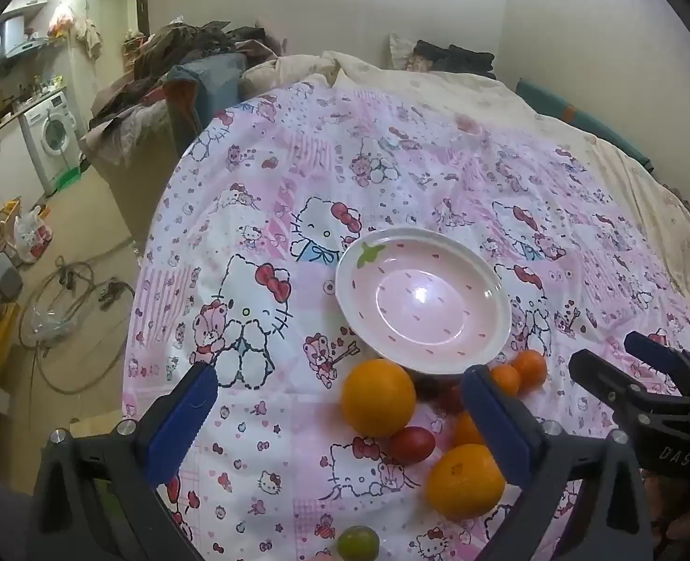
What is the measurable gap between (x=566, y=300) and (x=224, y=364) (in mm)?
443

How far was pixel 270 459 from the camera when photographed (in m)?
0.18

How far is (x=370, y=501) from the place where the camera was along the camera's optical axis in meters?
0.17

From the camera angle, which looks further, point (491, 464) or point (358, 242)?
point (358, 242)

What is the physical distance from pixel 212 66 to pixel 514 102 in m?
1.23

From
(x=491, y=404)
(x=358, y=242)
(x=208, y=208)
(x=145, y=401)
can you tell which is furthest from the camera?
(x=208, y=208)

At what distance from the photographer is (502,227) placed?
41.5cm

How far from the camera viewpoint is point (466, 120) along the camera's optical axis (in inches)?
26.17

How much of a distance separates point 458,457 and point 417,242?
26.0 cm

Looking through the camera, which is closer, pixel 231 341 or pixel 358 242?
pixel 231 341

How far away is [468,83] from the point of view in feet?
3.39

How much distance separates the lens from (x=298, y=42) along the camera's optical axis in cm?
103.7

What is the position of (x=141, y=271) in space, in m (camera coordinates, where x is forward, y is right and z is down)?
(0.291, -0.250, -0.012)

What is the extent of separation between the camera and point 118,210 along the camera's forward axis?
1.13 metres

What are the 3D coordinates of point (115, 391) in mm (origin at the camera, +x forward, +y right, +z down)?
(640, -718, 347)

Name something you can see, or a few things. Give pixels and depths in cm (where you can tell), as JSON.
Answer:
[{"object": "pink strawberry-pattern plate", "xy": [496, 283], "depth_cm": 31.7}, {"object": "washing machine", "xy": [52, 133]}, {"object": "green tomato", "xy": [358, 545]}]

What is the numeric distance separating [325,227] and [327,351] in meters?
0.17

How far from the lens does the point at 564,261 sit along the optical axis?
1.194 feet
